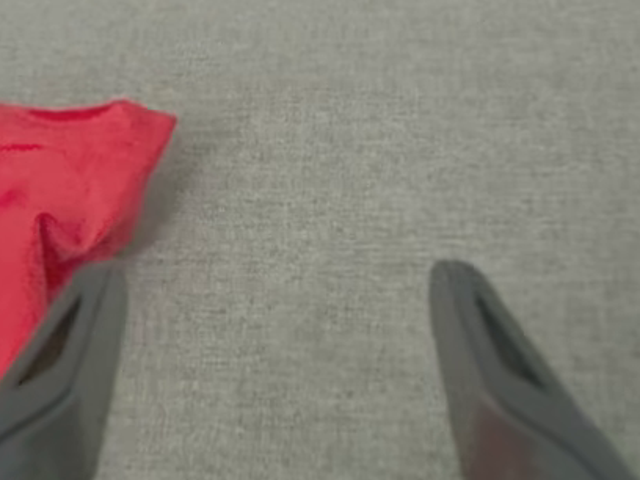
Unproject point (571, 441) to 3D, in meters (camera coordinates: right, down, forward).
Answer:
(0.025, 0.020, 0.078)

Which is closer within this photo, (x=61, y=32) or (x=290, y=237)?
(x=290, y=237)

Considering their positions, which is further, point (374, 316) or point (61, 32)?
point (61, 32)

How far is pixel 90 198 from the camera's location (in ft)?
0.597

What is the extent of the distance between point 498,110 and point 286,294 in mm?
77

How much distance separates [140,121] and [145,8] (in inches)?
2.66

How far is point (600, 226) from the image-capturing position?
0.188 metres

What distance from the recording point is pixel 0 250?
181mm

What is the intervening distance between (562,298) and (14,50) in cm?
17.5

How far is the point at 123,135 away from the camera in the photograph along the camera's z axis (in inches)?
7.31

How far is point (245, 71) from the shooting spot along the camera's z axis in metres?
0.221

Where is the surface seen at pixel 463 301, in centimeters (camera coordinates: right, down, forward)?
(1.8, 0.8, 9.7)

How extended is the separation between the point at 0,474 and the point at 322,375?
0.341 ft

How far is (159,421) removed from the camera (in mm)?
172

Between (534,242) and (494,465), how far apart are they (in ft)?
0.362

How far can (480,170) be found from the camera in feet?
0.650

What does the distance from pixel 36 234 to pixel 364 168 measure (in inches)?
3.30

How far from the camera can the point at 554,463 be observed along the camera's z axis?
0.252 ft

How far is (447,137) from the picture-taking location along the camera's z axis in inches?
8.03

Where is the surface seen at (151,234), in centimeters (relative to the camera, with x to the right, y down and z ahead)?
(-4.3, -0.2, 19.5)

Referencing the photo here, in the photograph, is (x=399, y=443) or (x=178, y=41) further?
(x=178, y=41)
